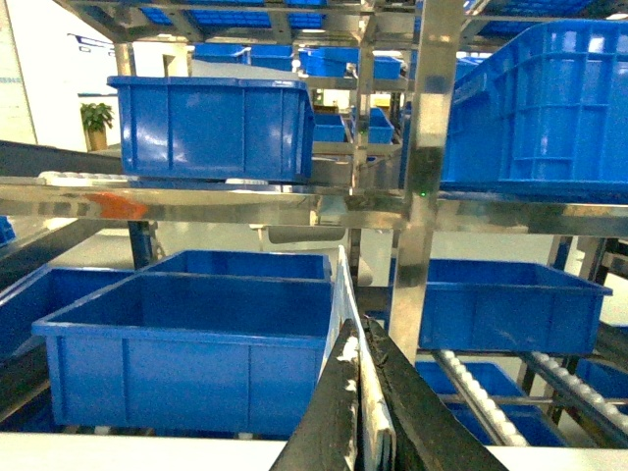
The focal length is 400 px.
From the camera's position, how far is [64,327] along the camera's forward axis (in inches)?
22.89

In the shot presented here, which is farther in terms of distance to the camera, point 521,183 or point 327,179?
point 327,179

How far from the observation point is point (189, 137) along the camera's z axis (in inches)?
27.96

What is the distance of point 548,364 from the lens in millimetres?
911

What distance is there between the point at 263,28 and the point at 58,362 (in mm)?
844

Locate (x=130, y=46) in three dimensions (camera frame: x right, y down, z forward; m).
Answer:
(-0.504, -0.518, 1.028)

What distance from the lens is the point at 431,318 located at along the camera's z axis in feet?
3.125

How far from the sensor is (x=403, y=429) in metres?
0.067

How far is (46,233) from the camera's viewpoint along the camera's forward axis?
33.19 inches

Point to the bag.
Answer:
(343, 286)

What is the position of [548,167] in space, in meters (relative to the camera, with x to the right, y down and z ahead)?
(0.236, -0.081, 0.415)

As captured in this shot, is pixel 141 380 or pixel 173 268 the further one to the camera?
pixel 173 268

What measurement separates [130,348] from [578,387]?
0.849m

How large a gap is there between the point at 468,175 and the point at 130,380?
0.584m

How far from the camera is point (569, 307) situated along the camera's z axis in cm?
95.1

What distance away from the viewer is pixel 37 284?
1.310 meters

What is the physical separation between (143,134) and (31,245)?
34.8cm

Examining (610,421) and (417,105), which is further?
(610,421)
